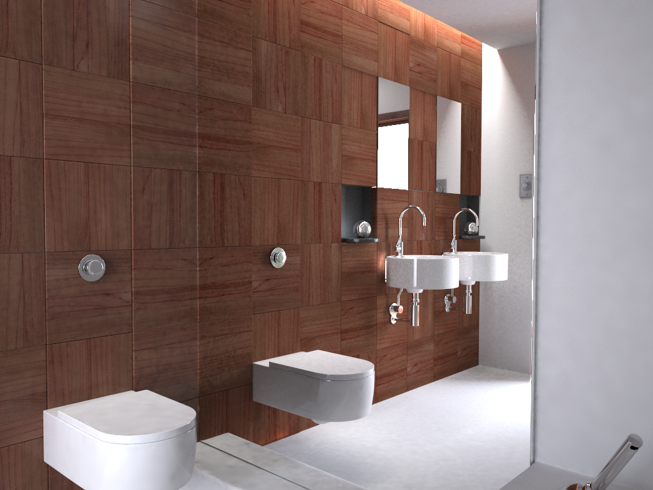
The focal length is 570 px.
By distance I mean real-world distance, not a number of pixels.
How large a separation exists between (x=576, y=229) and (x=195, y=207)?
60.2 inches

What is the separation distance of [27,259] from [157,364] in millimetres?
647

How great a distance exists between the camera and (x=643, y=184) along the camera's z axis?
1256 mm

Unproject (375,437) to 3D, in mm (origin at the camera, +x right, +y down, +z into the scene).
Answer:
(154, 597, 1757)

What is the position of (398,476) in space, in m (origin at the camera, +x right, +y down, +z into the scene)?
(0.22, 0.70, 1.70)

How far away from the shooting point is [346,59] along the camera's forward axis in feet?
5.91

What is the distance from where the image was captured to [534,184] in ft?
4.60

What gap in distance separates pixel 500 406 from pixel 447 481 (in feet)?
0.95

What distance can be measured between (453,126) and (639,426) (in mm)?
861

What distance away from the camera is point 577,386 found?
1.36m

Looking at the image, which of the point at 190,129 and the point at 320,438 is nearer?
the point at 320,438

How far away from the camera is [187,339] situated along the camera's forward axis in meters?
2.35

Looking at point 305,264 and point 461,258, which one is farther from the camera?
point 305,264

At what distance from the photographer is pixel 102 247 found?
6.82 feet

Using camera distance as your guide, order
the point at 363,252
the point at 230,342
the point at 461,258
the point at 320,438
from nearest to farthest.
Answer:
the point at 461,258 → the point at 363,252 → the point at 320,438 → the point at 230,342

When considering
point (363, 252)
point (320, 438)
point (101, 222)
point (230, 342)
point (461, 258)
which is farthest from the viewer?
point (230, 342)

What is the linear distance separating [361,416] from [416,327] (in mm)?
371

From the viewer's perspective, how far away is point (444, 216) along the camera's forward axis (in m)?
1.57

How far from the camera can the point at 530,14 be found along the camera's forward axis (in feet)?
4.59

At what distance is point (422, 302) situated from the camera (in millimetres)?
1629

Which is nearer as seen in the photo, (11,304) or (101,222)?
(11,304)

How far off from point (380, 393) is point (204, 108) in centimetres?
135

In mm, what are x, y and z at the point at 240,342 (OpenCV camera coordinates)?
(-333, 381, 2199)
